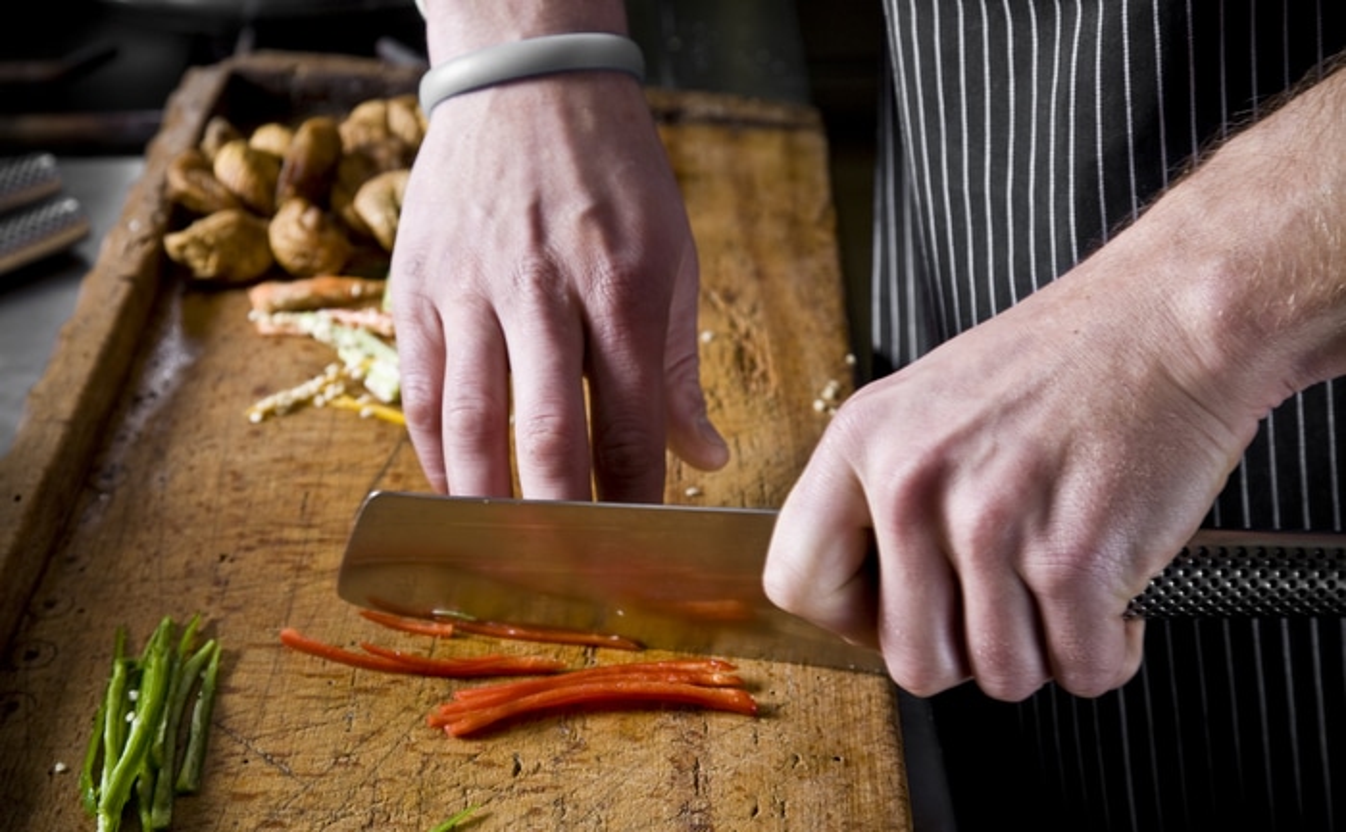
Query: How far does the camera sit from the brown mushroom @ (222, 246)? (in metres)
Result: 0.809 m
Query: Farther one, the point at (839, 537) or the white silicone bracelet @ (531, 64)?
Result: the white silicone bracelet @ (531, 64)
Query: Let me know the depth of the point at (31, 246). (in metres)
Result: 0.881 m
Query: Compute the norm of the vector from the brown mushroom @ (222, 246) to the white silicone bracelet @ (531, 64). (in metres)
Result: 0.218 m
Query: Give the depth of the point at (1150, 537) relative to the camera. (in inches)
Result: 20.8 in
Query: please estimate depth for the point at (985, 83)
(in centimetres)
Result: 66.1 cm
